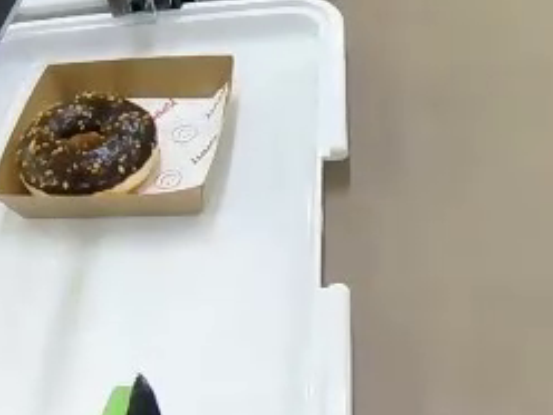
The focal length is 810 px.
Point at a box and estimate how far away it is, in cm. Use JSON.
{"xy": [186, 92], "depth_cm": 56.9}
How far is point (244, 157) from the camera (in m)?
0.516
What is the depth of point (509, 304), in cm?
42.3
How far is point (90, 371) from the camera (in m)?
0.408
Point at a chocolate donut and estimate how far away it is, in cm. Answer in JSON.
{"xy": [92, 143], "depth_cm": 50.7}
